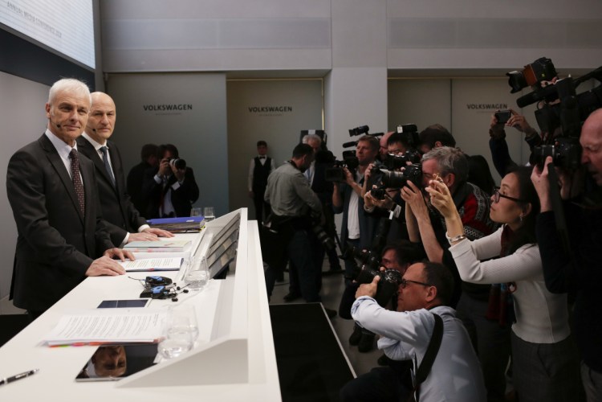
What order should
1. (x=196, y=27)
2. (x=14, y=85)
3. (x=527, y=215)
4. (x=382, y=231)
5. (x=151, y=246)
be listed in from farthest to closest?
(x=196, y=27) > (x=14, y=85) > (x=382, y=231) > (x=151, y=246) > (x=527, y=215)

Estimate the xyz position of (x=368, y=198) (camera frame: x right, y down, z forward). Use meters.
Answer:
(0.42, -0.01, 3.43)

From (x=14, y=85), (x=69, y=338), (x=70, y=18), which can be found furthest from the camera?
(x=70, y=18)

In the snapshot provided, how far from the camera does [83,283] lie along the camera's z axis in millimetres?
2070

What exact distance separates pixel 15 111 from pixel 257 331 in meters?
4.08

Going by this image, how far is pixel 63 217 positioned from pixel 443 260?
1617 mm

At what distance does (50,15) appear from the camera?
497cm

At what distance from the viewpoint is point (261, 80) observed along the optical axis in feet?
26.3

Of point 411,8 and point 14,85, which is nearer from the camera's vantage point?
point 14,85

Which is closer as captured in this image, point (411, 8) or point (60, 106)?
point (60, 106)

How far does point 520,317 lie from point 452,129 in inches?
256

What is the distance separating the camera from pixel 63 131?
7.88 ft

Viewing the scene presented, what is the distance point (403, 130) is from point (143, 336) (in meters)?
2.63

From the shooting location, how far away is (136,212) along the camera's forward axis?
3.32 m

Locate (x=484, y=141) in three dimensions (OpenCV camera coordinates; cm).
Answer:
(274, -89, 834)

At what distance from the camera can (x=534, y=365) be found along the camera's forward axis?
6.75ft

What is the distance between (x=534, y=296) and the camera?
208cm

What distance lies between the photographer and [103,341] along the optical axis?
143cm

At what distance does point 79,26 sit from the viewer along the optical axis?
19.5ft

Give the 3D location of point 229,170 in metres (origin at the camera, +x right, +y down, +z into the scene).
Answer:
(-1.03, -0.44, 8.09)

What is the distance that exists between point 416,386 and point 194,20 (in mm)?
6082

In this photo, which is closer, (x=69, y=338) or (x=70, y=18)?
(x=69, y=338)

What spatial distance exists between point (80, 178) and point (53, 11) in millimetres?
3259
